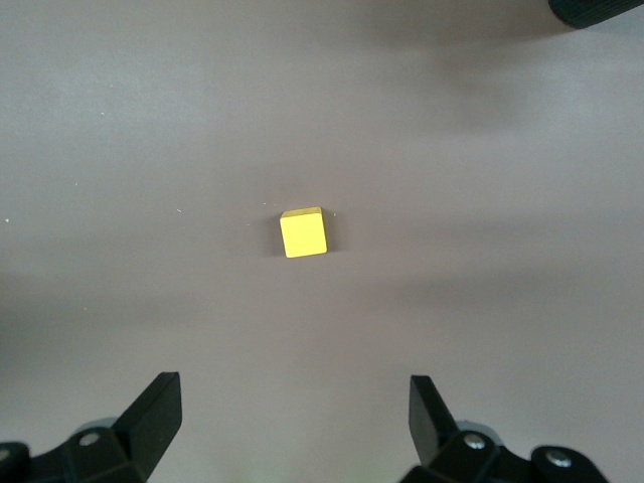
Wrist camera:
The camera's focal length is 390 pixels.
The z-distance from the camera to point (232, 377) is 22.1 in.
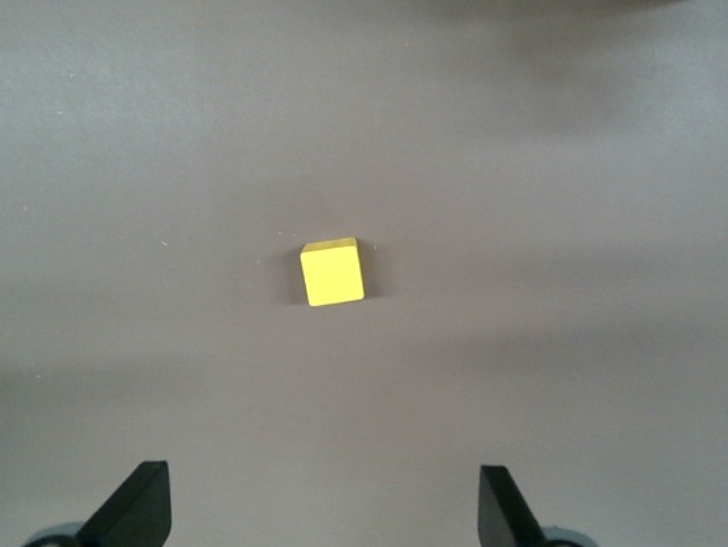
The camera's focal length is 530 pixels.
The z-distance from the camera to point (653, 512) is 22.8 in.
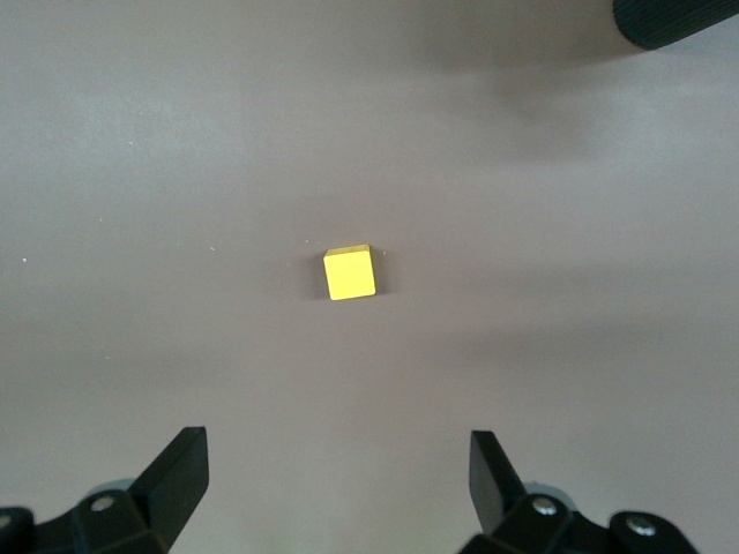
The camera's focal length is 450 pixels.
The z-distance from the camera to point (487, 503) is 5.0 in.
